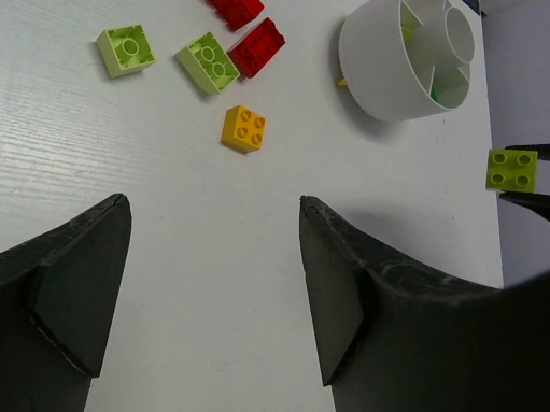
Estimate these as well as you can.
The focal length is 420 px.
<question>how far do the fingers have to go forward to get to the yellow-orange lego seen at <244, 126>
(Unit: metres) Leave out the unit.</question>
<answer>0.173</answer>
<question>Can you tell which is nearer the fingertips, the green brick seen at <512, 169> or the yellow-green lego seen at <123, 46>?</question>
<answer>yellow-green lego</answer>
<question>Operator question: is the yellow-orange lego seen at <244, 126> on the right of the gripper?</question>
<answer>yes</answer>
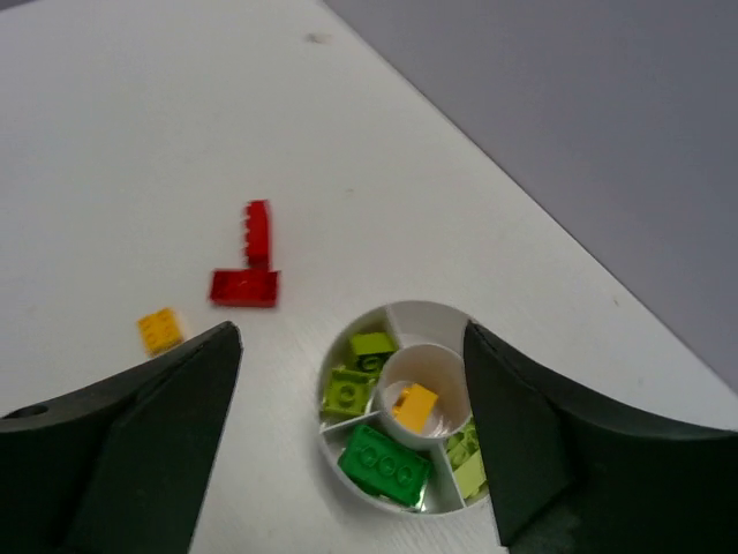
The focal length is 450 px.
<question>how far do the fingers have to go forward to get to the dark green lego seen at <385, 468>
(Unit: metres) Leave out the unit.</question>
<answer>0.015</answer>
<question>Operator question: is the dark green lego seen at <385, 468> on the right of the gripper?</question>
<answer>yes</answer>
